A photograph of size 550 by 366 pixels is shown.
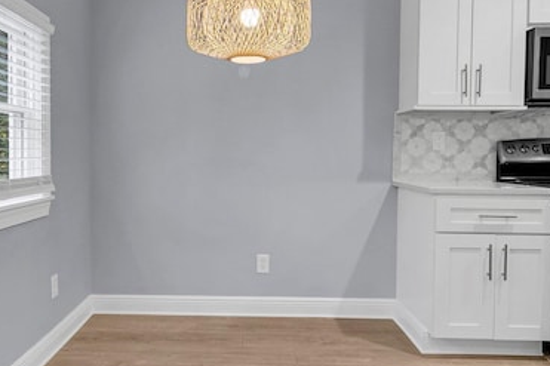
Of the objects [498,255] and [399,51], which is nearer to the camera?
[498,255]

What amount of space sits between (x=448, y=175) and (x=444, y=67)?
29.4 inches

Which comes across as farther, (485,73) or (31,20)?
(485,73)

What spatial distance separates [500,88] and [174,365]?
94.7 inches

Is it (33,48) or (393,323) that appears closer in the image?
(33,48)

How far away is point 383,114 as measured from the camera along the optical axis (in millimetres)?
3762

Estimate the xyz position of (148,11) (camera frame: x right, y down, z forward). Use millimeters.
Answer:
(-836, -1137, 3668)

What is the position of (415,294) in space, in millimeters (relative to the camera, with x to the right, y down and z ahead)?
(825, 657, 3421)

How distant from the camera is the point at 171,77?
12.1 ft

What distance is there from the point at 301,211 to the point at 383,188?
1.82 ft

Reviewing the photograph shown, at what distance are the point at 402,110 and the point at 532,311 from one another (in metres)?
1.37

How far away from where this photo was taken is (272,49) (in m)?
2.22

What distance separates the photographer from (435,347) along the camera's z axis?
3.19 m

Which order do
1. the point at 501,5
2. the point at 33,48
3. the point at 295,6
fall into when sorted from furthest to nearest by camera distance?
1. the point at 501,5
2. the point at 33,48
3. the point at 295,6

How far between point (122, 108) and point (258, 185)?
105 cm

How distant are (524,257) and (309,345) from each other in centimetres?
125

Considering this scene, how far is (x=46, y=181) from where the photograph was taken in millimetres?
2832

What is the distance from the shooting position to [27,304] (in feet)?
8.61

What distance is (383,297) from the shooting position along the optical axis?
384 cm

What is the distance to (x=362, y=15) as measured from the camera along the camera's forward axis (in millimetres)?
3723

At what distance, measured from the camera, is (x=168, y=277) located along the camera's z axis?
3.78 meters

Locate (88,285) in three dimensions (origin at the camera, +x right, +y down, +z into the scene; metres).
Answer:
(-1.25, 0.68, 3.66)

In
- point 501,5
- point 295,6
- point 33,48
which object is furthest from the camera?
point 501,5
